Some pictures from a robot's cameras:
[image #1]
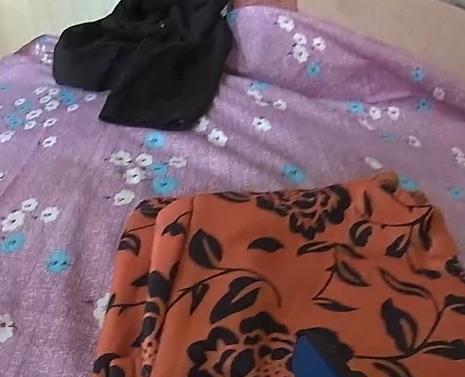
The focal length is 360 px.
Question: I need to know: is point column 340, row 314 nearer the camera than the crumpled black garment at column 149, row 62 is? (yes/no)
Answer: Yes

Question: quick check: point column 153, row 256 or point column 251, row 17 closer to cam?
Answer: Pretty sure it's point column 153, row 256.

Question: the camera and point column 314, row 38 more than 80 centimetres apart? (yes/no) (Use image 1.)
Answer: No

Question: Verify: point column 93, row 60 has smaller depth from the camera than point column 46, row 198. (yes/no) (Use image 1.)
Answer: No

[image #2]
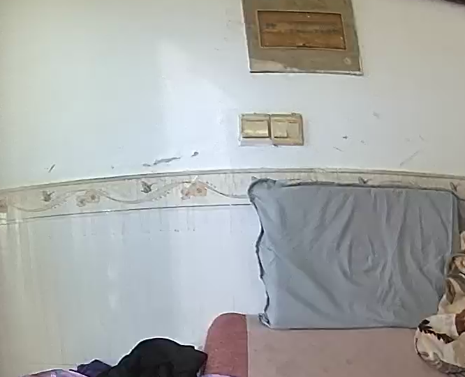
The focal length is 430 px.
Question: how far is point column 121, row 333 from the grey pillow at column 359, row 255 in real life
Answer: 69.6 centimetres or so.

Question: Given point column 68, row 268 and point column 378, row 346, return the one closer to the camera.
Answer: Point column 378, row 346 is nearer.

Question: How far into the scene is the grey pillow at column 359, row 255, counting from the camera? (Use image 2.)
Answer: The camera is 104.3 centimetres from the grey pillow at column 359, row 255.

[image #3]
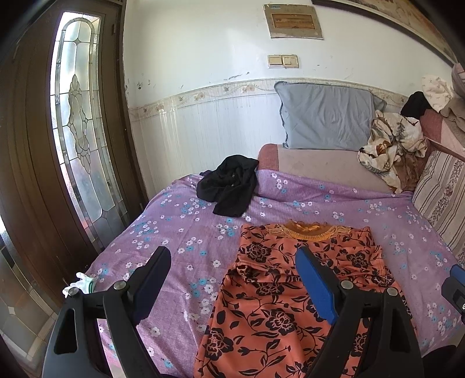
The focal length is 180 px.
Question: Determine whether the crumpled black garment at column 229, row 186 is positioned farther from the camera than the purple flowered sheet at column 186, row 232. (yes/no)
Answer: Yes

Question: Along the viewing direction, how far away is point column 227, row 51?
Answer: Estimated at 77.7 centimetres.

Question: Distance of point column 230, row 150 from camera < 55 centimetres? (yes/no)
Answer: No

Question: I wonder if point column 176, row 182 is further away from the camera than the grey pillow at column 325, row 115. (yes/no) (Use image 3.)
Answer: Yes

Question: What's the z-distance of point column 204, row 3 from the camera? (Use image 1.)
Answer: 51.9 centimetres or so.

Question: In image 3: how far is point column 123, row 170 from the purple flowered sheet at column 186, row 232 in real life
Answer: They're about 74.4 centimetres apart.

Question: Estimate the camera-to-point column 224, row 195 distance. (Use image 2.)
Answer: It's 116.0 centimetres away.

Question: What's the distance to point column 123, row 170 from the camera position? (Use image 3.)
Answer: Maybe 100.9 centimetres.

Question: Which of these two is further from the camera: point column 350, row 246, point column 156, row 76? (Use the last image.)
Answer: Point column 156, row 76 is farther.

